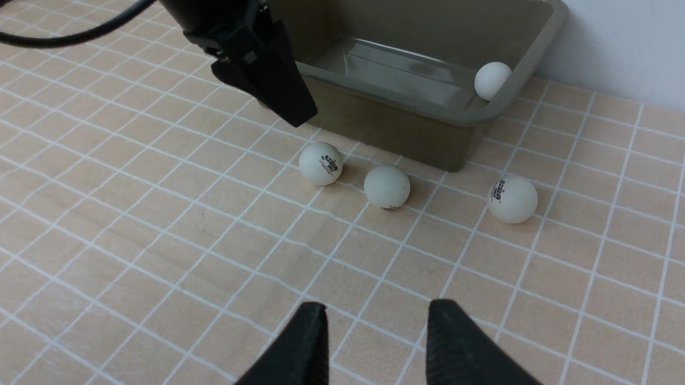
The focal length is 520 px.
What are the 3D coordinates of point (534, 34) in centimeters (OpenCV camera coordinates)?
(19.8, -16.3, 53.2)

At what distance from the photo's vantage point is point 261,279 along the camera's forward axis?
0.42 m

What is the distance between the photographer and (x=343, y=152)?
0.52 meters

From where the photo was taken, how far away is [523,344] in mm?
360

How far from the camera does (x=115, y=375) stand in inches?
14.51

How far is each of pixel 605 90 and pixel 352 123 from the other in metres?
0.28

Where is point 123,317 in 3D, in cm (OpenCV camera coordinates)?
(-16.8, 9.6, 40.1)

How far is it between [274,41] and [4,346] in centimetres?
30.2

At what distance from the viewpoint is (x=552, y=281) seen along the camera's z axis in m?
0.39

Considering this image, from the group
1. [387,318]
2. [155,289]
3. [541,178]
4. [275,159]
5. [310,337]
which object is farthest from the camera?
[275,159]

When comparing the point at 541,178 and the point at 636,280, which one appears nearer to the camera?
the point at 636,280

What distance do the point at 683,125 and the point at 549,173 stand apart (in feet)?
0.53

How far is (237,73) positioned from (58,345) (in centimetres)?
24.4

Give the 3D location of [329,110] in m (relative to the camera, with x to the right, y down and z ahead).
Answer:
(-0.012, -0.079, 0.502)

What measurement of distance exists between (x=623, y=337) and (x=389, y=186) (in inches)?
8.13

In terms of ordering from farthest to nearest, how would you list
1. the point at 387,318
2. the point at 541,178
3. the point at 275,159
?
the point at 275,159
the point at 541,178
the point at 387,318

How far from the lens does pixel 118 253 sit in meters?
0.45

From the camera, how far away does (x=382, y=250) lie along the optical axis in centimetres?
42.7

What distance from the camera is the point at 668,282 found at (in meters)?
0.39

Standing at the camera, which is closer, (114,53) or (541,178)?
(541,178)

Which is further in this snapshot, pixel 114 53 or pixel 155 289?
pixel 114 53

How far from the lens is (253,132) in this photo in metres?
0.55

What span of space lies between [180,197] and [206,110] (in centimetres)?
13.2
